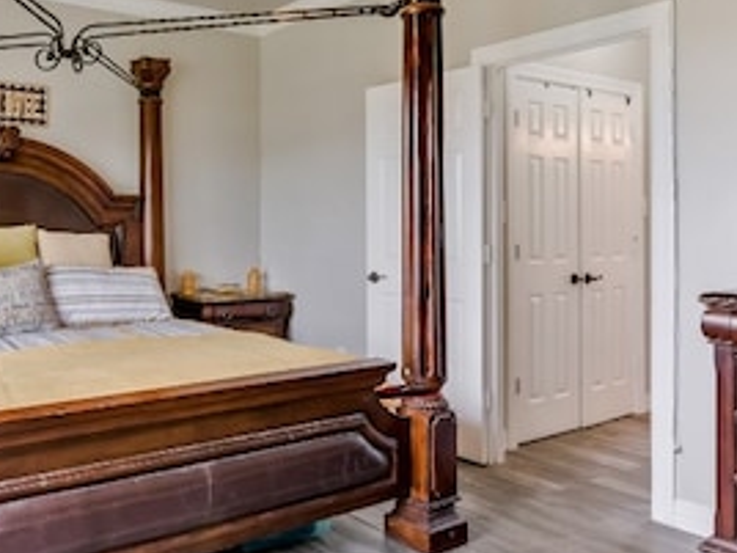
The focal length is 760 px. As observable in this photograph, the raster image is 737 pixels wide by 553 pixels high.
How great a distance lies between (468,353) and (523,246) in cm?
71

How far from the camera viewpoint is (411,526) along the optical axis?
307 centimetres

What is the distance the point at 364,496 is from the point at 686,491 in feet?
4.51

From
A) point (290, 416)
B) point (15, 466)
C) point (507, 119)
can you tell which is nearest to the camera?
point (15, 466)

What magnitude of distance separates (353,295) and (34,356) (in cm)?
243

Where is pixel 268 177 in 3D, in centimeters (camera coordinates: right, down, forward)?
(-74, -71, 540)

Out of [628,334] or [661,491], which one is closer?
[661,491]

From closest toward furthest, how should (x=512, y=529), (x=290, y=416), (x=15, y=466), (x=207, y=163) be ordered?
1. (x=15, y=466)
2. (x=290, y=416)
3. (x=512, y=529)
4. (x=207, y=163)

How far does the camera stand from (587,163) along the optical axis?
16.3 feet

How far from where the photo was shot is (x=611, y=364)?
5269 mm

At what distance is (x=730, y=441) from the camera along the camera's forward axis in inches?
112

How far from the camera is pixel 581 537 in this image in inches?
131

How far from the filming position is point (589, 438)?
4.83 metres

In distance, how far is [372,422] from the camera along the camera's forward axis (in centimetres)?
293

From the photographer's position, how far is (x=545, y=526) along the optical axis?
3.42 metres

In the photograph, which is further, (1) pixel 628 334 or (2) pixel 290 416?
(1) pixel 628 334

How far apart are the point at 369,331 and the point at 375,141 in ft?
3.67

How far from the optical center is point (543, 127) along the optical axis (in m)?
4.61

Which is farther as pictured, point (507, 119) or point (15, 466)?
point (507, 119)

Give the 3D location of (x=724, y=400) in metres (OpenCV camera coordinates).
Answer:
(1.09, 0.38, 2.86)

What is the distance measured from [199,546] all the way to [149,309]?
1742 mm

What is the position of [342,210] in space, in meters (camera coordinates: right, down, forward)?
(-0.20, -0.42, 4.90)

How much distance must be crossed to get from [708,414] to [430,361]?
114 cm
